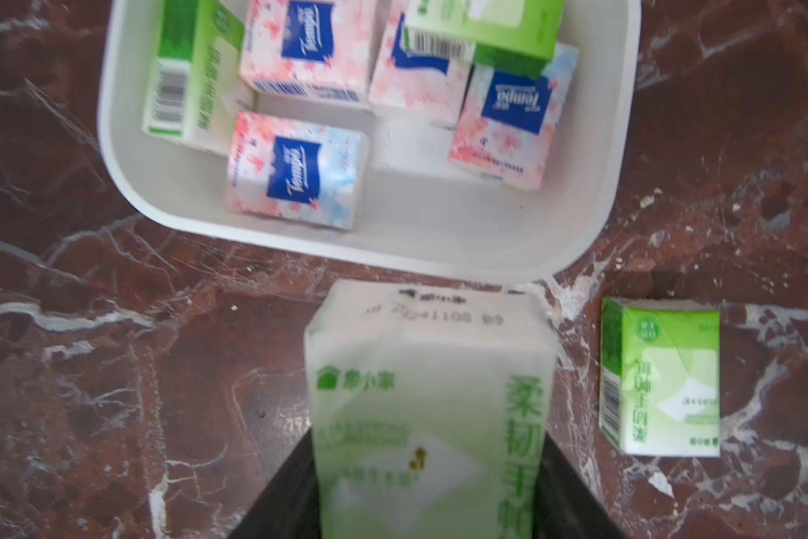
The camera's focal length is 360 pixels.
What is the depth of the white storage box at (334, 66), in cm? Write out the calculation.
Actual size ~ 24.9 cm
Edges: (106, 36), (630, 106)
Apparent size = sqrt((630 - 106)**2 + (106 - 36)**2) = 529 px
Depth = focal length * actual size / apparent size = 360 * 24.9 / 529 = 16.9 cm
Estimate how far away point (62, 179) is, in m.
0.243
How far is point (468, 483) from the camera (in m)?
0.073
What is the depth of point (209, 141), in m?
0.194
